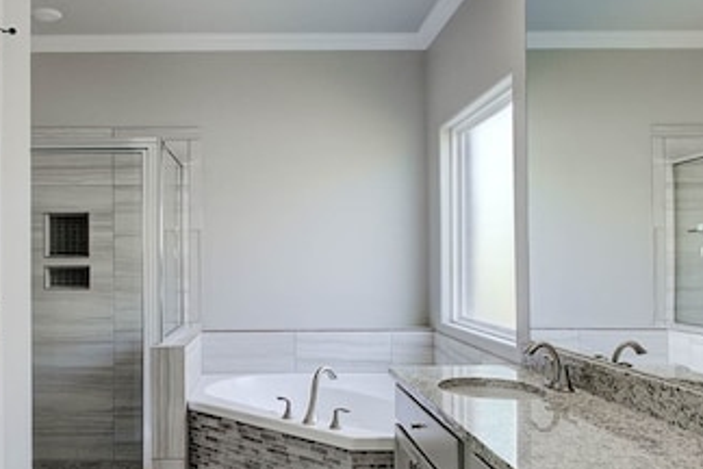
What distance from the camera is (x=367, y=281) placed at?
4.22m

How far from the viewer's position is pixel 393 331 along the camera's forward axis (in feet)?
13.6

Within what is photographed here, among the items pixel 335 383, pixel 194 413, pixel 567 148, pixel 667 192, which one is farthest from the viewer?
pixel 335 383

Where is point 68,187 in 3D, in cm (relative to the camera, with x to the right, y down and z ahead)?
(-167, -28, 369)

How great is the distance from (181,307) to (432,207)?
5.44ft

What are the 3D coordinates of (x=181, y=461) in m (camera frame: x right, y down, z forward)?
(-0.86, 1.14, 3.12)

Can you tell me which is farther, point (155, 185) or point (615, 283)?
point (155, 185)

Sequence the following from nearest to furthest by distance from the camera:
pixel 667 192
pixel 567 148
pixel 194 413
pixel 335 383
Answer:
pixel 667 192
pixel 567 148
pixel 194 413
pixel 335 383

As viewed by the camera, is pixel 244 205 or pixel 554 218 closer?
pixel 554 218

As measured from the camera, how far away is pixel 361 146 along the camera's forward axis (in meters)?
4.29

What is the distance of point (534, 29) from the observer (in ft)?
8.63

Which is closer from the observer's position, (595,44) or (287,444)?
(595,44)

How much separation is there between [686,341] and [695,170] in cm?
43

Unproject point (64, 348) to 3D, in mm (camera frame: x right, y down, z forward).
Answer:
(-1716, 675, 3651)

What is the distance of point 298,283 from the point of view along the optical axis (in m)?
4.15

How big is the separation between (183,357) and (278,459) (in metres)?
0.75

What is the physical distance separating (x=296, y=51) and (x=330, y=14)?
0.42 meters

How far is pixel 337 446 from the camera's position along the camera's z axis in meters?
2.65

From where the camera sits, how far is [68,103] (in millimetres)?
4070

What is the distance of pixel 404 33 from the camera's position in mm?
4263

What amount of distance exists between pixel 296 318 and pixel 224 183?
0.97 metres

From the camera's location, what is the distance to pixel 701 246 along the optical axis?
1.78 meters

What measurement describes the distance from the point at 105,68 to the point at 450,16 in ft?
6.88
